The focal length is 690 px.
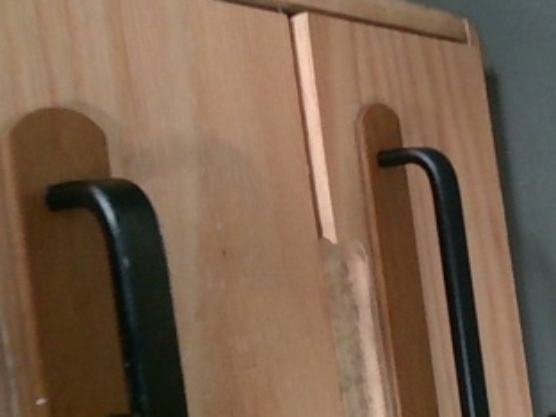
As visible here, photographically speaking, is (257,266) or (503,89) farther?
(503,89)

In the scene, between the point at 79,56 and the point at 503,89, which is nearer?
the point at 79,56

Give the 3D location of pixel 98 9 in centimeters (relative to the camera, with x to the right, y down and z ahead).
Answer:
(-5.1, -5.7, 20.4)

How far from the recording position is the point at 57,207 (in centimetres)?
18.2

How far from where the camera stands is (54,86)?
0.631 ft

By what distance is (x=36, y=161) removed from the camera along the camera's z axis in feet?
0.609

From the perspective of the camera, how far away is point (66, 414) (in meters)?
0.179

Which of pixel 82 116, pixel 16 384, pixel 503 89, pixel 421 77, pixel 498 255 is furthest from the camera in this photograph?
pixel 503 89

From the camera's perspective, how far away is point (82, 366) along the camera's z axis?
183 mm

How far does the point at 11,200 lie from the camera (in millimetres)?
180

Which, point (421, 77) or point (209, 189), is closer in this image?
point (209, 189)

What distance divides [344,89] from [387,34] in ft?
0.150

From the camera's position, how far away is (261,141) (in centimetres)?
24.2

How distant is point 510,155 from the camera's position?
385 millimetres

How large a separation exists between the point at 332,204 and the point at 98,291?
9.9 cm

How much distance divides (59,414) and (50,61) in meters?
0.091

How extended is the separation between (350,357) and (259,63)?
11.5cm

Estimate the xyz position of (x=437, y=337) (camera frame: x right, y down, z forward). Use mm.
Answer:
(69, 56, 290)

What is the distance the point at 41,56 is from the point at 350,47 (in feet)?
0.423

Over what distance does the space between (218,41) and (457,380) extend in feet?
0.524

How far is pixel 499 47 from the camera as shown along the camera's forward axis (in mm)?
383

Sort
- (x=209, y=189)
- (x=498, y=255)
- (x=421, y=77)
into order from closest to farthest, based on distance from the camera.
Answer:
(x=209, y=189) < (x=421, y=77) < (x=498, y=255)

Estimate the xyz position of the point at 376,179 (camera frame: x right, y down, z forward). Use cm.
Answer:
(4.0, -1.2, 27.6)
